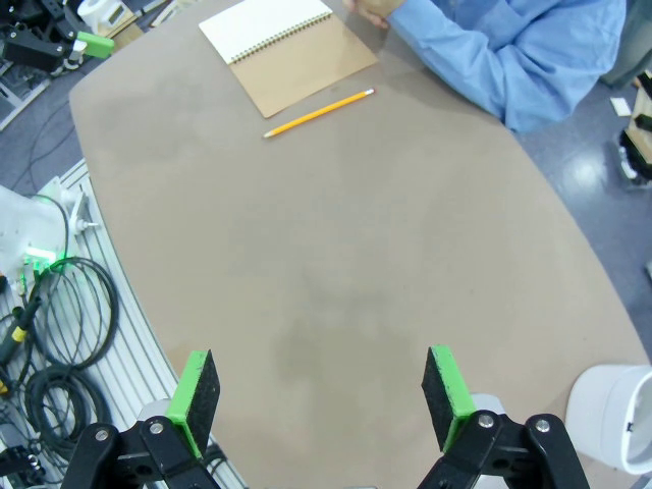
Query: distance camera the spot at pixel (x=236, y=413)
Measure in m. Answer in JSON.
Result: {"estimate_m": 0.441}
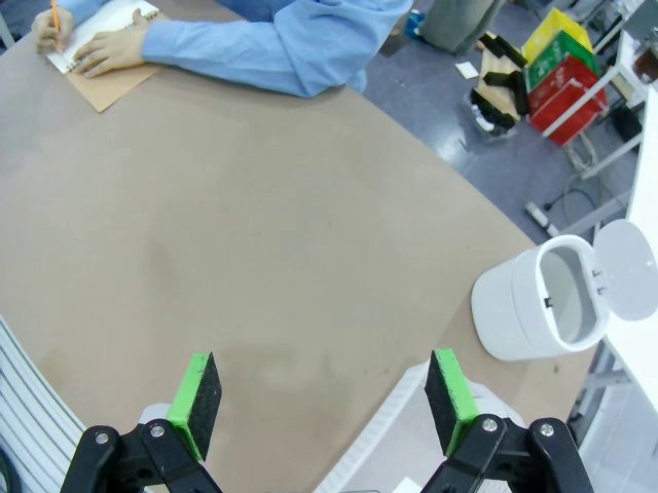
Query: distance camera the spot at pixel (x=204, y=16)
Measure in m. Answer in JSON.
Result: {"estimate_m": 0.541}
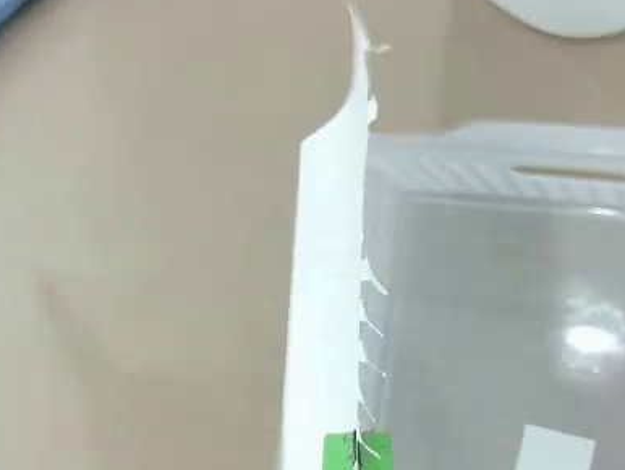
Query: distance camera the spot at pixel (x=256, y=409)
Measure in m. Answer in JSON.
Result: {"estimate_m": 0.344}
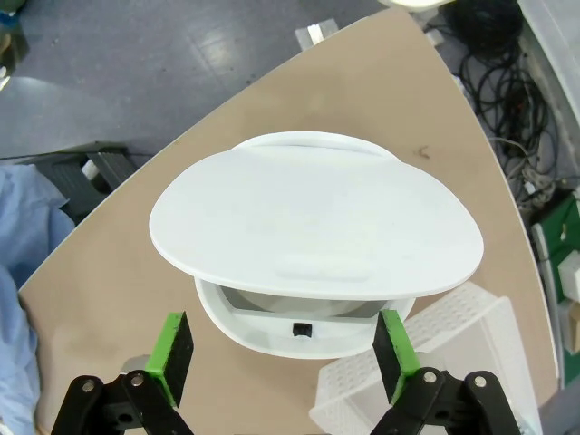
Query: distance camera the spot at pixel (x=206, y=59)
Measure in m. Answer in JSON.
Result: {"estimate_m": 1.121}
